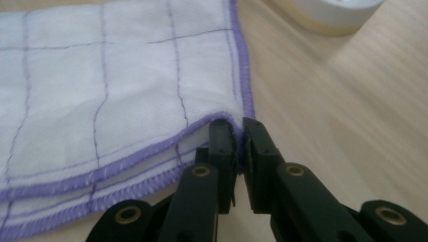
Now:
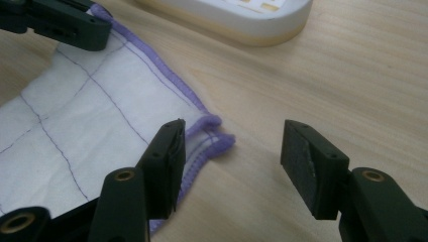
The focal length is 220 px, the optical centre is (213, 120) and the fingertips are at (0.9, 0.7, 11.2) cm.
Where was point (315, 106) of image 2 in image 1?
[346, 102]
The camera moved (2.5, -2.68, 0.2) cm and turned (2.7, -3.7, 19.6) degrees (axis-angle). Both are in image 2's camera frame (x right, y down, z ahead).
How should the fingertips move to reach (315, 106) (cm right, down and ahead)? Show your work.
In image 1: (346, 102)
Lens distortion: small
With the camera's turn undone = (346, 102) rotated by (-2.7, 3.7, -19.6) degrees = (352, 64)
Shift in y = 64 - 106 = -42 px
Pixels from centre = 64 - 120 = -56 px
Depth = (focal length · move down - pixels from centre · move ahead) / shift = (220 · (-2.68) - (-56) · 0.2) / (-42) = (-589.6 - (-11.2)) / (-42) = -578.4 / (-42) = 13.8 cm
Right of the camera = (x - centre x) · depth / focal length = (315 - 213) · 13.8 / 220 = 6.4 cm
Down from the camera = (y - centre y) · depth / focal length = (106 - 120) · 13.8 / 220 = -0.9 cm
Offset = (right, down, depth) - fingertips = (6.4, -0.9, 13.8) - (0.9, 0.7, 11.2) = (5.5, -1.6, 2.6) cm
Between the fingers? no
